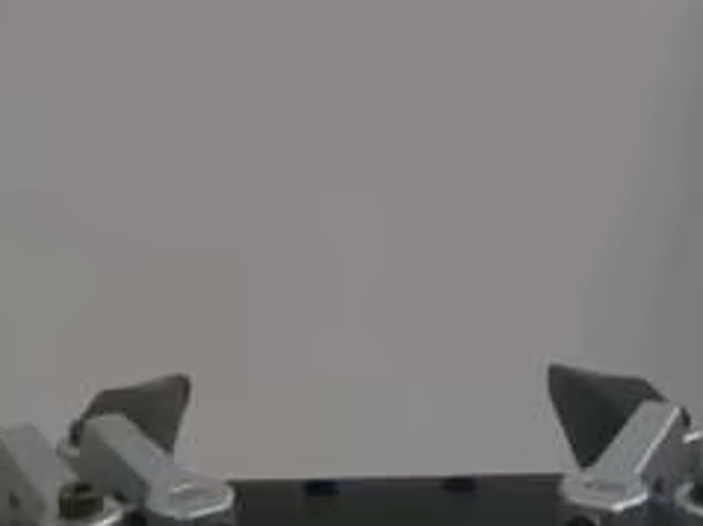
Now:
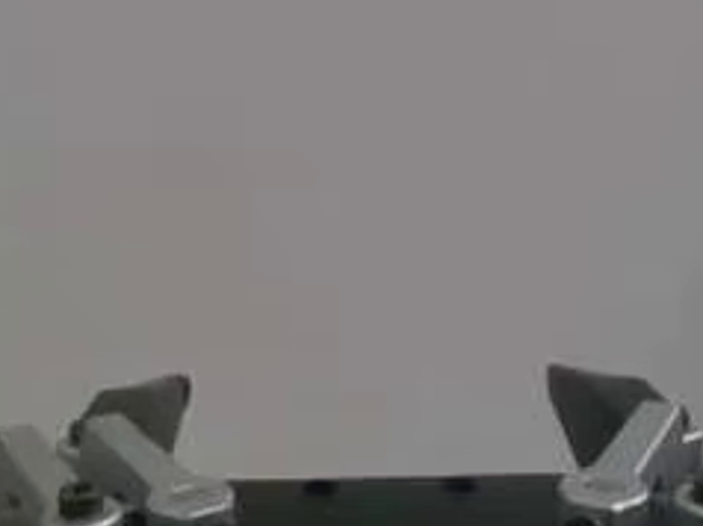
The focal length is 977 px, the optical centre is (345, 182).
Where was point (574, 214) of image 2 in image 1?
[478, 186]
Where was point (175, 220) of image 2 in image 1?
[81, 226]
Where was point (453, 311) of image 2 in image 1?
[367, 293]
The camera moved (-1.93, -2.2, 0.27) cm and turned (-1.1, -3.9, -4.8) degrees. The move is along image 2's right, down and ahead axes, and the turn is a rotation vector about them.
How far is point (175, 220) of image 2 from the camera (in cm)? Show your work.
Match in image 1: (81, 226)
Lens distortion: small
Corrected for the turn = (81, 226) rotated by (1.1, 3.9, 4.8) degrees = (149, 188)
Disparity in y = 188 − 220 = -32 px
Pixels from centre = 188 − 182 = 6 px
Depth = (focal length × move down − pixels from centre × move ahead) ÷ disparity = (977 × (-2.2) − 6 × 0.27) ÷ (-32) = (-2149.4 − 1.62) ÷ (-32) = -2151.02 ÷ (-32) = 67.2 cm
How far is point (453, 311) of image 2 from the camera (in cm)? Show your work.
Match in image 1: (367, 293)
Lens distortion: small
Corrected for the turn = (367, 293) rotated by (1.1, 3.9, 4.8) degrees = (425, 279)
Disparity in y = 279 − 311 = -32 px
Pixels from centre = 279 − 182 = 97 px
Depth = (focal length × move down − pixels from centre × move ahead) ÷ disparity = (977 × (-2.2) − 97 × 0.27) ÷ (-32) = (-2149.4 − 26.19) ÷ (-32) = -2175.59 ÷ (-32) = 68.0 cm
